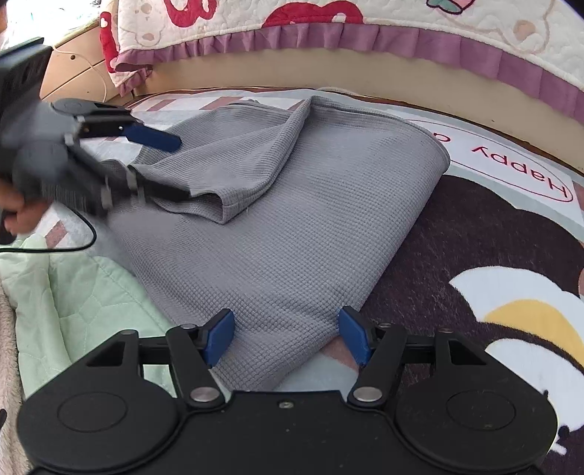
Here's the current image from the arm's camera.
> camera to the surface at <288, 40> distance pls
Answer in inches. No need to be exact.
Approximately 15 inches
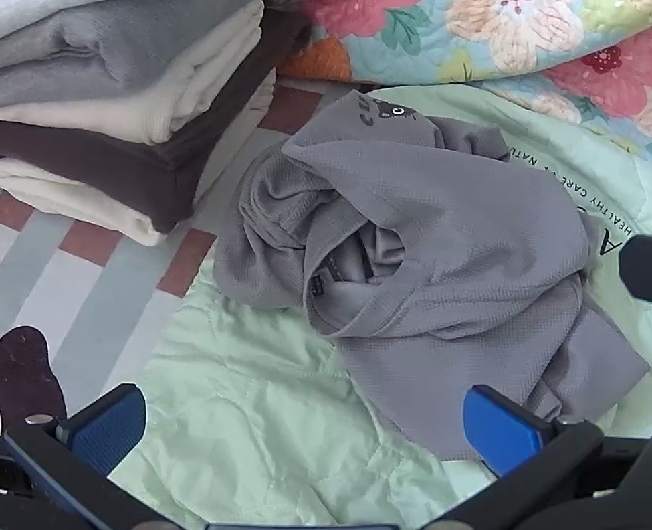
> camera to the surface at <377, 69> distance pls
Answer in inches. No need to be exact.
Approximately 20 inches
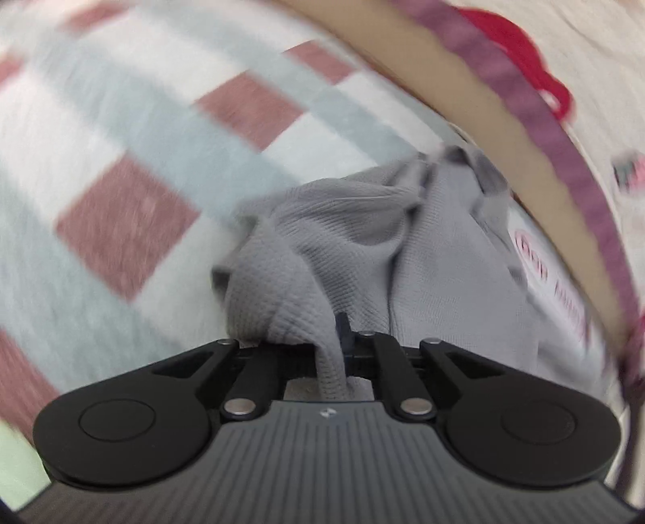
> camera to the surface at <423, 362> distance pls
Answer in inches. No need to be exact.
Approximately 4 inches
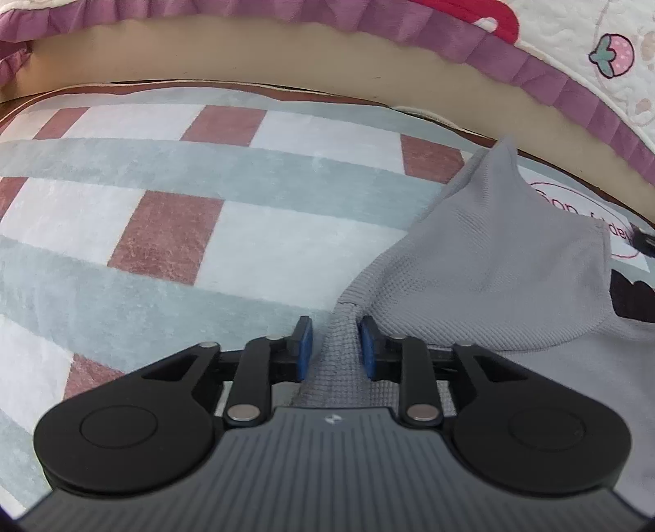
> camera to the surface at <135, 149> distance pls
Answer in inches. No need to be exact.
Approximately 9 inches
